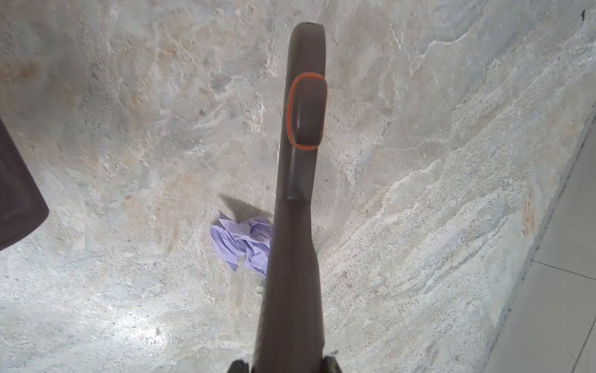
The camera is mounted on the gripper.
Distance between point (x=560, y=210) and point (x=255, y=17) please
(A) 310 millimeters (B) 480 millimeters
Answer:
B
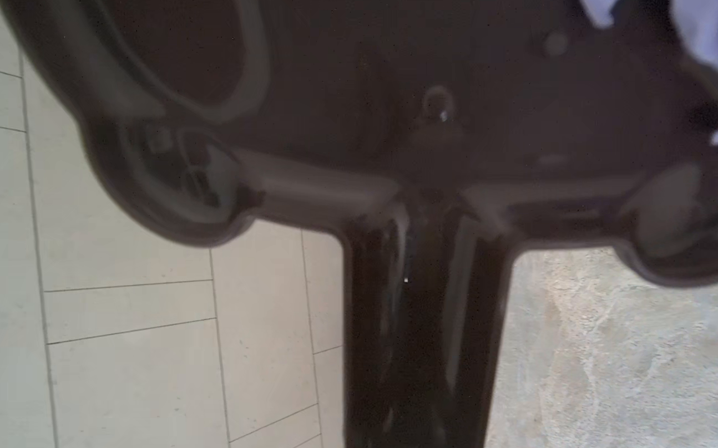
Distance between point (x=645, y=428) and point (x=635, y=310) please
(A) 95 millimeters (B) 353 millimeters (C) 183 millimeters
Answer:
A
